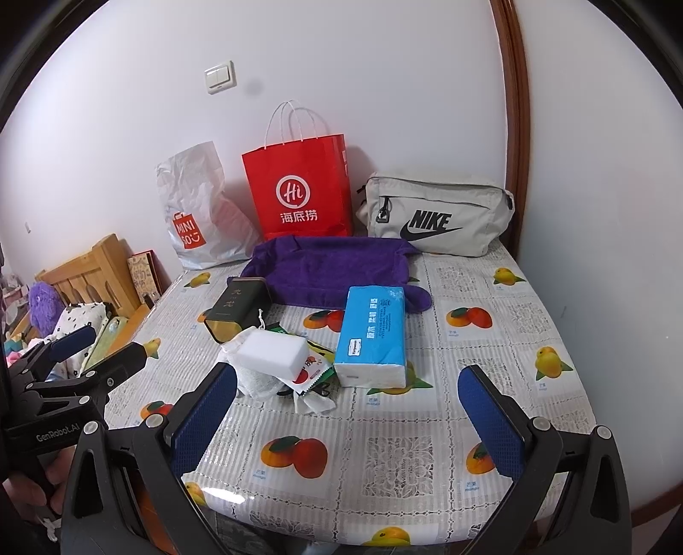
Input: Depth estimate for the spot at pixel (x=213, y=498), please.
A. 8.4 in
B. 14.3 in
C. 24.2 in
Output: A
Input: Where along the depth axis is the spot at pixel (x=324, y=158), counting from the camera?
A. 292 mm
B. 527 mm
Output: B
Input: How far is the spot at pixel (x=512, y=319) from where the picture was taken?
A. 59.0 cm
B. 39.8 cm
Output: B
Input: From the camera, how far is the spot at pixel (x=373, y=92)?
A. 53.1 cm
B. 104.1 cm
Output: A
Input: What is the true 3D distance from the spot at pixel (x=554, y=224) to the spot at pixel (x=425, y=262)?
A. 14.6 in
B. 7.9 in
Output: A
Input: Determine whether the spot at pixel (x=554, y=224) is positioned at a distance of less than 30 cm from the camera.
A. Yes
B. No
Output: B
